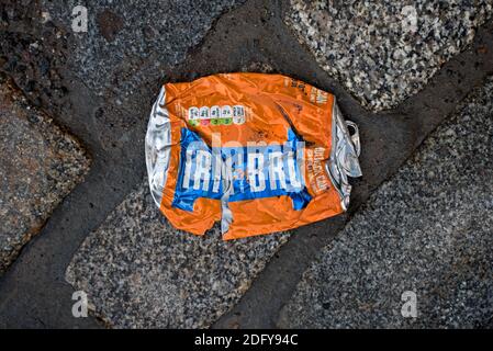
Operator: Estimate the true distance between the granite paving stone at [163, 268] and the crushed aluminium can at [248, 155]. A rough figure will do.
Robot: About 85mm
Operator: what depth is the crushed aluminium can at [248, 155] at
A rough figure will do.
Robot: About 422mm
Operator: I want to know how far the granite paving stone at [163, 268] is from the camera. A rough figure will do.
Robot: About 438mm
